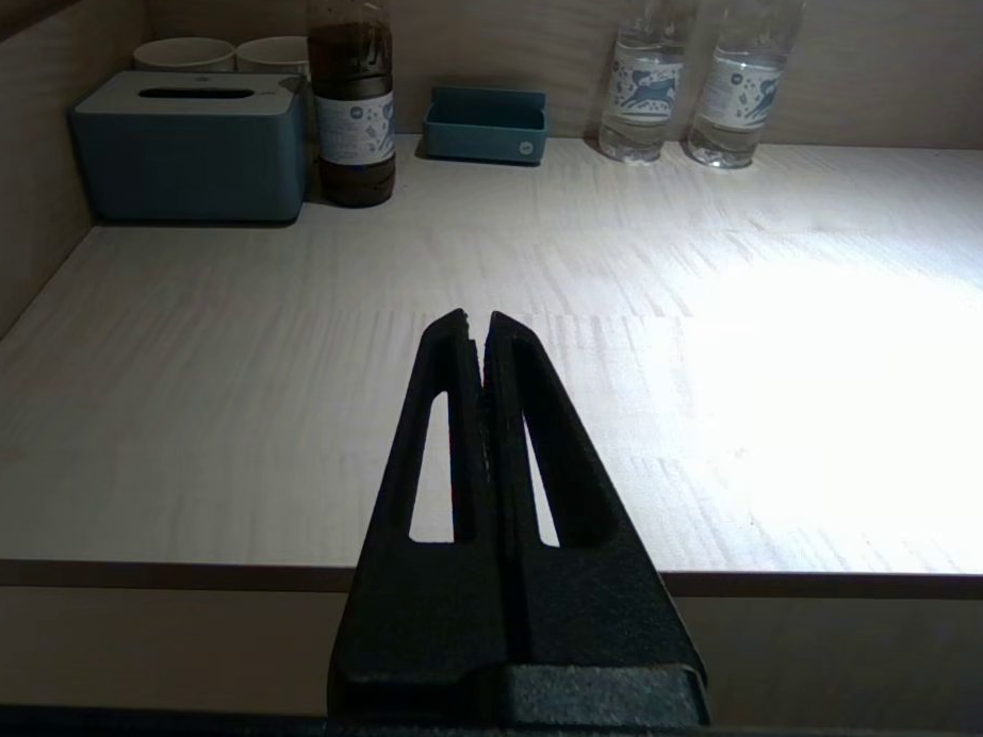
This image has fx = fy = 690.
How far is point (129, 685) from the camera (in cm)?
37.0
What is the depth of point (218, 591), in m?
0.32
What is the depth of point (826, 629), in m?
0.34
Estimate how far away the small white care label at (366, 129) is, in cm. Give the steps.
Actual size ≈ 5.8 cm
Endpoints: (320, 131), (392, 128)
Apparent size = √((392 − 320)² + (131 − 128)²) = 72 px
Depth = focal length × actual size / apparent size = 690 × 5.8 / 72 = 55.6 cm
